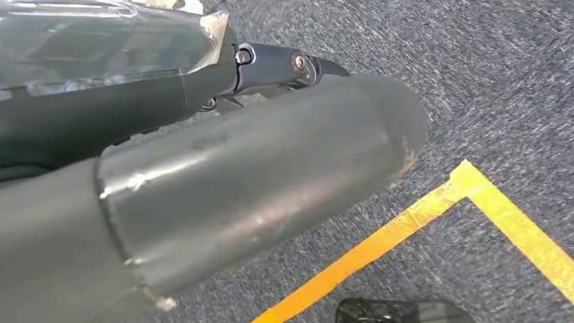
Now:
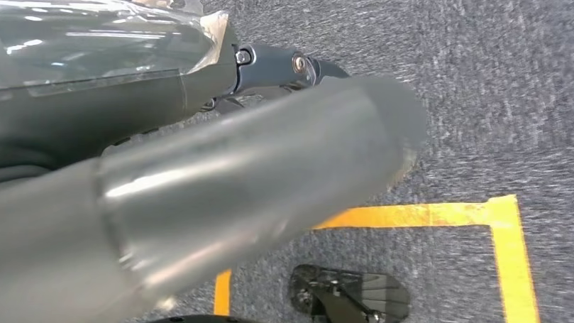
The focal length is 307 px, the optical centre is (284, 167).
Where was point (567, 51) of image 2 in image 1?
out of view
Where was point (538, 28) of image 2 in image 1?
out of view
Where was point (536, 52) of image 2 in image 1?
out of view
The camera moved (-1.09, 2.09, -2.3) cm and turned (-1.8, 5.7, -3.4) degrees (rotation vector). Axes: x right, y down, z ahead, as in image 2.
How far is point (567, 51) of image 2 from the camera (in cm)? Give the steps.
In image 1: out of view, so can't triangulate
Depth ~ 22.7 cm
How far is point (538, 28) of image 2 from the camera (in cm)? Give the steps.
In image 1: out of view, so can't triangulate
Depth ~ 23.8 cm
